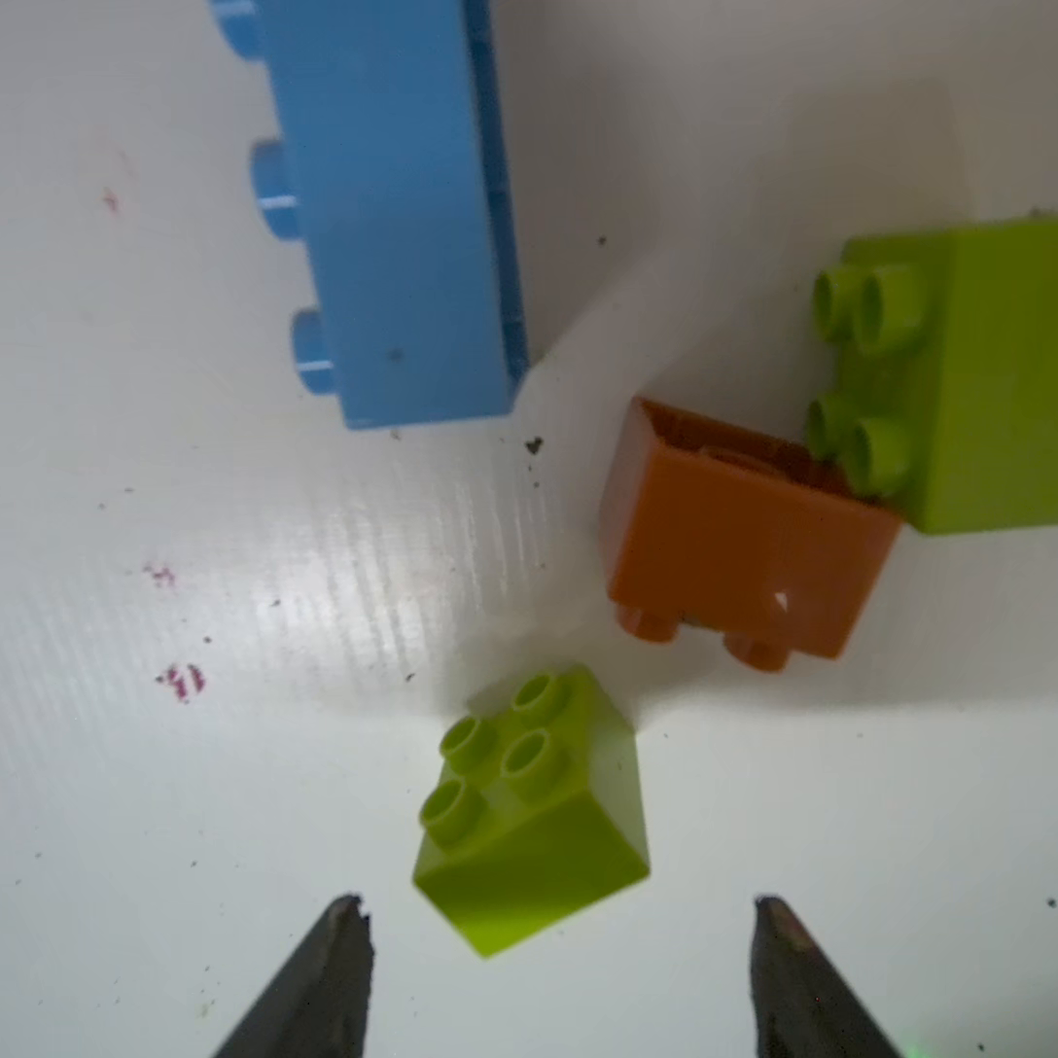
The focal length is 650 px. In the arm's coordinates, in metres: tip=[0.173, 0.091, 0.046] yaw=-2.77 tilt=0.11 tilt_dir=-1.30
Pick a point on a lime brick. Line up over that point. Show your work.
Lime brick: pixel (534, 809)
Going straight down, the gripper lands at: (558, 914)
Gap right in the image: about -0.004 m
Gap up in the image: about 0.017 m
Image right, in the arm's axes = (cos(yaw), sin(yaw)) = (cos(-2.77), sin(-2.77)) = (-0.932, -0.363)
Image up, in the arm's axes = (-sin(yaw), cos(yaw)) = (0.363, -0.932)
Move = gap right * image right + gap up * image up = -0.004 * (-0.932, -0.363) + 0.017 * (0.363, -0.932) = (0.010, -0.014) m
Target = tip + move = (0.173, 0.091) + (0.010, -0.014) = (0.183, 0.077) m
Length of the move = sqrt(0.010^2 + (-0.014)^2) = 0.017 m
Lined up before the move (within 0.02 m)? 0.017 < 0.02, so yes
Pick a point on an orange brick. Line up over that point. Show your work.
Orange brick: pixel (748, 537)
Going straight down, the gripper lands at: (558, 914)
Gap right in the image: about 0.022 m
Gap up in the image: about 0.057 m
Image right, in the arm's axes = (cos(yaw), sin(yaw)) = (cos(-2.77), sin(-2.77)) = (-0.932, -0.363)
Image up, in the arm's axes = (-sin(yaw), cos(yaw)) = (0.363, -0.932)
Move = gap right * image right + gap up * image up = 0.022 * (-0.932, -0.363) + 0.057 * (0.363, -0.932) = (0.000, -0.061) m
Target = tip + move = (0.173, 0.091) + (0.000, -0.061) = (0.173, 0.030) m
Length of the move = sqrt(0.000^2 + (-0.061)^2) = 0.061 m
Lined up before the move (within 0.02 m)? 0.061 >= 0.02, so no
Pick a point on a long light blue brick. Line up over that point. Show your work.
Long light blue brick: pixel (408, 203)
Going straight down, the gripper lands at: (558, 914)
Gap right in the image: about -0.016 m
Gap up in the image: about 0.090 m
Image right, in the arm's axes = (cos(yaw), sin(yaw)) = (cos(-2.77), sin(-2.77)) = (-0.932, -0.363)
Image up, in the arm's axes = (-sin(yaw), cos(yaw)) = (0.363, -0.932)
Move = gap right * image right + gap up * image up = -0.016 * (-0.932, -0.363) + 0.090 * (0.363, -0.932) = (0.048, -0.078) m
Target = tip + move = (0.173, 0.091) + (0.048, -0.078) = (0.221, 0.013) m
Length of the move = sqrt(0.048^2 + (-0.078)^2) = 0.092 m
Lined up before the move (within 0.02 m)? 0.092 >= 0.02, so no
